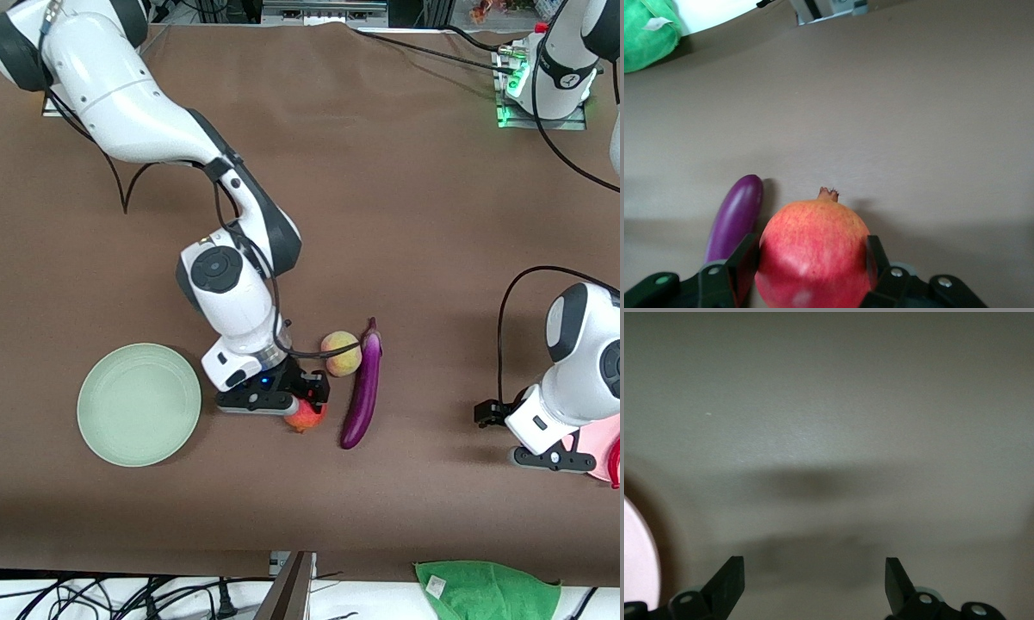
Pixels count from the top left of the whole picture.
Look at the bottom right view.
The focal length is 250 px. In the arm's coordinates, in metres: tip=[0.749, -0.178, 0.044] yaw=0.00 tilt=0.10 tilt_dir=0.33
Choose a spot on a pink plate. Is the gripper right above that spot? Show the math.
Pink plate: at (637, 562)
Spot straight below the gripper: (813, 537)
Gap right in the picture: about -0.136 m
Gap up in the picture: about -0.008 m
Picture right, in the arm's axes = (cos(yaw), sin(yaw)) = (cos(0.00), sin(0.00)) = (1.000, 0.000)
Picture up, in the arm's axes = (-sin(yaw), cos(yaw)) = (0.000, 1.000)
Move = gap right * picture right + gap up * picture up = -0.136 * (1.000, 0.000) + (-0.008) * (0.000, 1.000) = (-0.136, -0.008) m
Target = tip + move = (0.749, -0.178) + (-0.136, -0.008) = (0.613, -0.186) m
Length of the move = sqrt((-0.136)^2 + (-0.008)^2) = 0.136 m
Lined up (within 0.02 m)? 0.136 >= 0.02, so no
